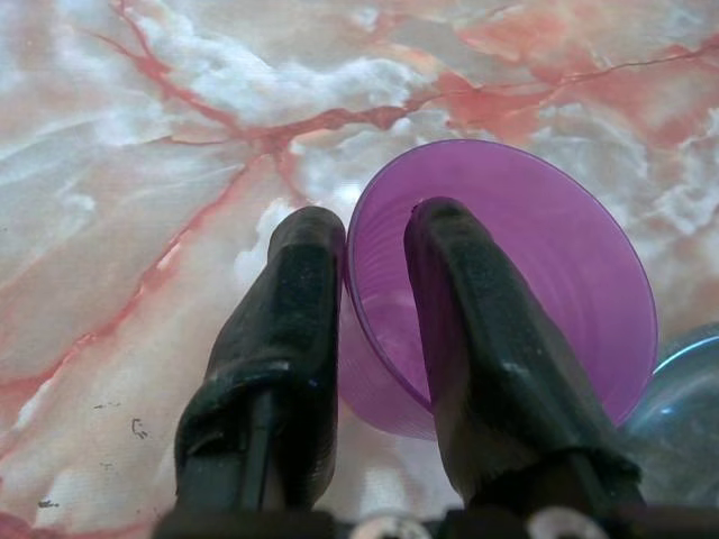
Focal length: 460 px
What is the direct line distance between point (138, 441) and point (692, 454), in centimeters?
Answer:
approximately 20.1 centimeters
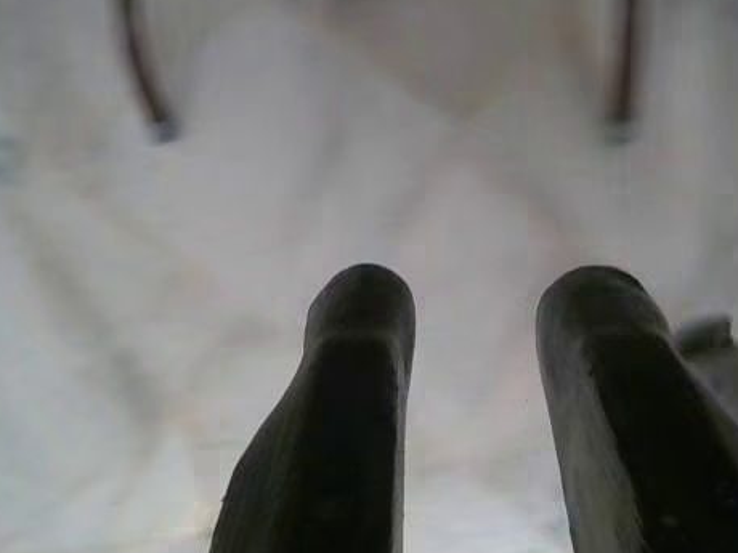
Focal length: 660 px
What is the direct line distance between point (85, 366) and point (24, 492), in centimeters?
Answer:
approximately 16.3 centimeters
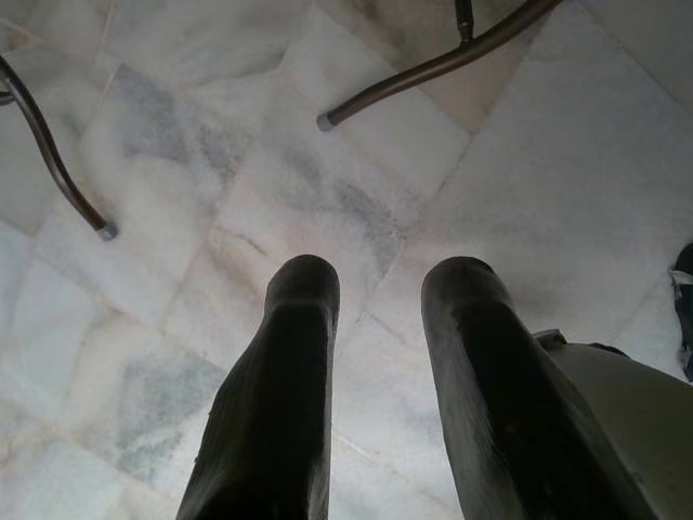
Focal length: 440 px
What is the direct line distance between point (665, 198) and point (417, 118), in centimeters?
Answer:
approximately 34.9 centimeters
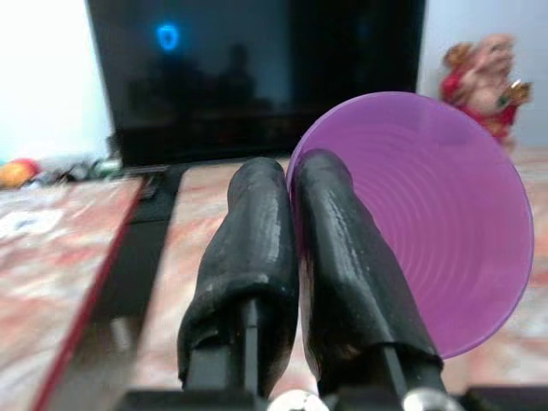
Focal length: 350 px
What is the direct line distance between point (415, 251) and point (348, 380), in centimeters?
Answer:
approximately 7.3 centimeters
